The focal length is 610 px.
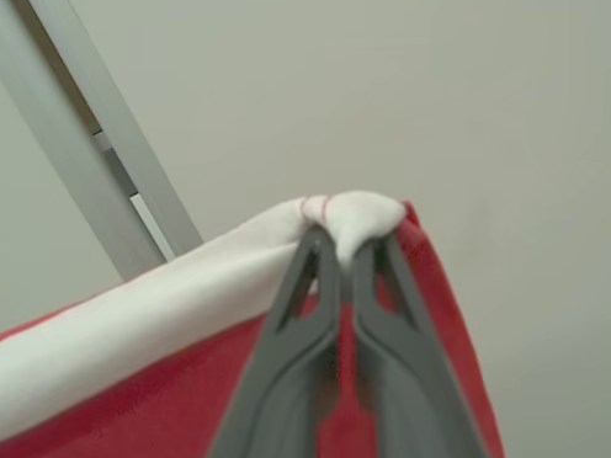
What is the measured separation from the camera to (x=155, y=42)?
1.614 feet

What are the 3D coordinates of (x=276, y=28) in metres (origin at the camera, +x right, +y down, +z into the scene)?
(-0.023, -0.160, 0.477)

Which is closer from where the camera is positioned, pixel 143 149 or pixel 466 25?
pixel 466 25

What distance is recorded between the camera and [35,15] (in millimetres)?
503

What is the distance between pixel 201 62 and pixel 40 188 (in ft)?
0.615

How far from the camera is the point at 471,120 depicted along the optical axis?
481 mm

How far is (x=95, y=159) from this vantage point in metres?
0.533

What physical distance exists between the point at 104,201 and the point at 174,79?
12.9 centimetres

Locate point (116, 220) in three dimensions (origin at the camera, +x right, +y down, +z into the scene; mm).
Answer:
(-168, -7, 548)

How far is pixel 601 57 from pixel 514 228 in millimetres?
151

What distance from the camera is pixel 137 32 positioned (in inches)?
19.34

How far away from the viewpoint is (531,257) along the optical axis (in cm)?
51.0

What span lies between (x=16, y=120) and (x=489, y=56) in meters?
0.401

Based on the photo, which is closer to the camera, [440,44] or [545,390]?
[440,44]

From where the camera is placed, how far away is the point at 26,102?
1.709 feet

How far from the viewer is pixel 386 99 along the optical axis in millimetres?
484

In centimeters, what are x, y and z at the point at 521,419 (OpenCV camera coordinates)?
(19.7, 17.3, 55.7)

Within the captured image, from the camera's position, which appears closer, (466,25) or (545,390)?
(466,25)

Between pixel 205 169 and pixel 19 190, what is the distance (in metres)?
0.172

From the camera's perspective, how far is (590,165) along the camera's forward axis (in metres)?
0.482

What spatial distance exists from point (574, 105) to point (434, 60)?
0.116 metres
